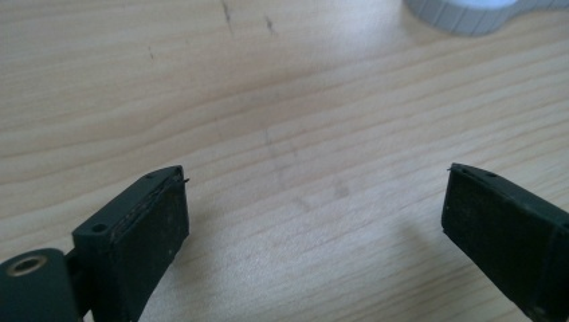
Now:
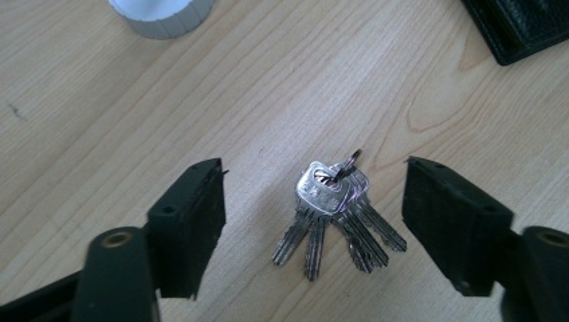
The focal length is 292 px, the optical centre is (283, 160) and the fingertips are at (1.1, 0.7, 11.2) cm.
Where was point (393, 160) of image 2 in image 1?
out of view
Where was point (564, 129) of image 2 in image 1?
out of view
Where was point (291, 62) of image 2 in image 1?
out of view
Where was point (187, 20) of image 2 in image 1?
[483, 23]
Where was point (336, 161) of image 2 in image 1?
out of view
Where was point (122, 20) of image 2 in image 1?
[405, 2]
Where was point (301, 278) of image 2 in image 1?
out of view
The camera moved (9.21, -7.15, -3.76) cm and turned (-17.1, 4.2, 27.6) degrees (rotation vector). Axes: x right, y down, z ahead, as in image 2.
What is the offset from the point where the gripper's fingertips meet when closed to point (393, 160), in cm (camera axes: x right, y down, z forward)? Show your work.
Match in image 1: out of view, so can't triangulate
Depth by eye ≈ 14.4 cm
Right of the camera = (x - centre x) × depth / focal length = (393 - 283) × 14.4 / 292 = 5.4 cm
Down from the camera = (y - centre y) × depth / focal length = (160 - 160) × 14.4 / 292 = 0.0 cm
From the fingertips = (right, down, depth) - fingertips = (5.4, 0.0, 14.4) - (1.1, 0.7, 11.2) = (4.3, -0.7, 3.2) cm
Between the fingers? no
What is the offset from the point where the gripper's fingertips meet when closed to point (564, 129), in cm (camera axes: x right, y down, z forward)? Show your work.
Match in image 1: out of view, so can't triangulate
Depth by eye ≈ 14.0 cm
Right of the camera = (x - centre x) × depth / focal length = (564 - 283) × 14.0 / 292 = 13.5 cm
Down from the camera = (y - centre y) × depth / focal length = (129 - 160) × 14.0 / 292 = -1.5 cm
From the fingertips = (right, down, depth) - fingertips = (13.5, -1.5, 14.0) - (1.1, 0.7, 11.2) = (12.4, -2.2, 2.8) cm
Between the fingers? no
